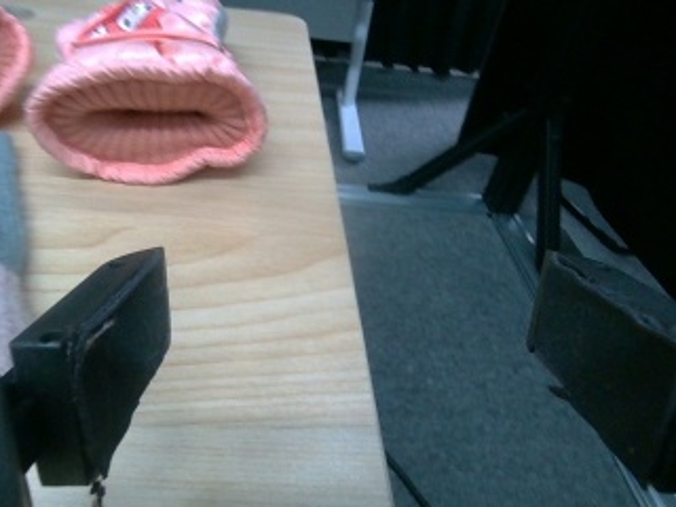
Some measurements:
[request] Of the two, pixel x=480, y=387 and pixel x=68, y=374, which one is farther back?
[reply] Pixel x=480, y=387
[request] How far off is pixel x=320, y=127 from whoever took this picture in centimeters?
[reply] 27.1 centimeters
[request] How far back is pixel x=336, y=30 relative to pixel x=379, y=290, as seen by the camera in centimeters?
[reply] 53.5 centimeters
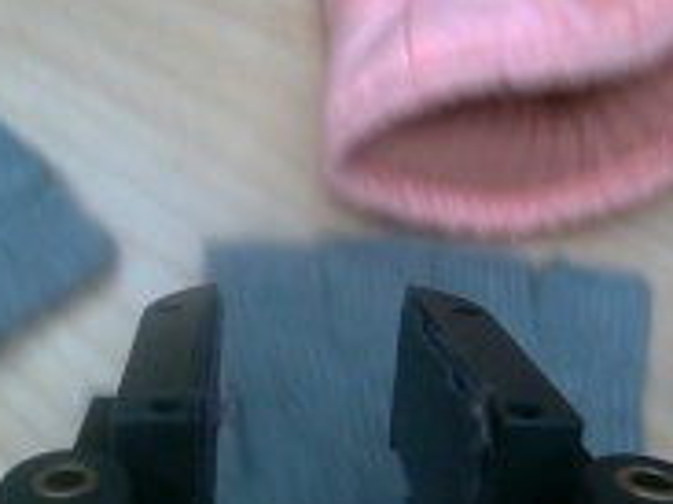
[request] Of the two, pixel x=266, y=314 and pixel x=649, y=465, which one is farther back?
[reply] Pixel x=266, y=314
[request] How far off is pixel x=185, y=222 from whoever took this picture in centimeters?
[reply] 18.3 centimeters
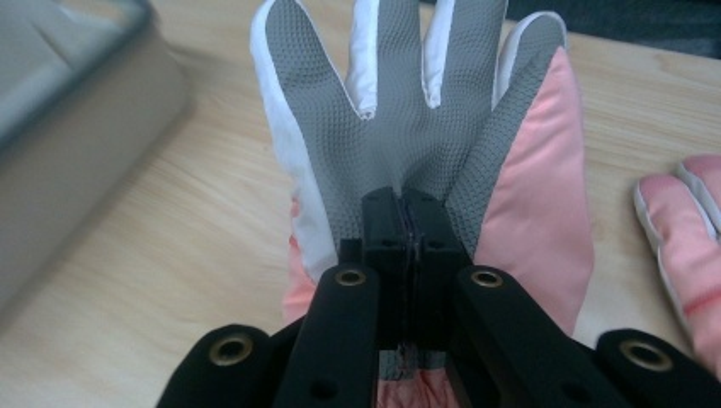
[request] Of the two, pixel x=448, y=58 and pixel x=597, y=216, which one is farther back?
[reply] Pixel x=597, y=216
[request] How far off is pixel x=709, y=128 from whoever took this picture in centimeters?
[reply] 25.6 centimeters
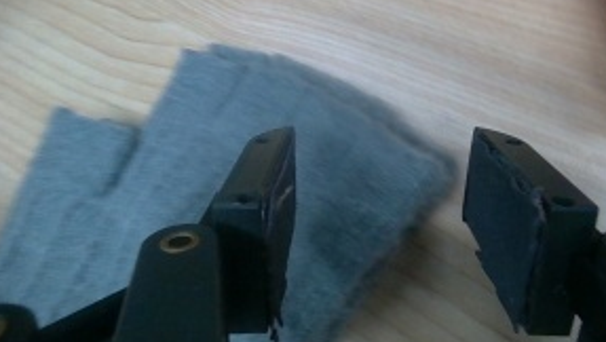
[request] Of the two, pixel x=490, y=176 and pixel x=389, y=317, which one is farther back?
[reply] Pixel x=389, y=317
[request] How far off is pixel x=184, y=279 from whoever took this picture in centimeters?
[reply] 6.4 centimeters
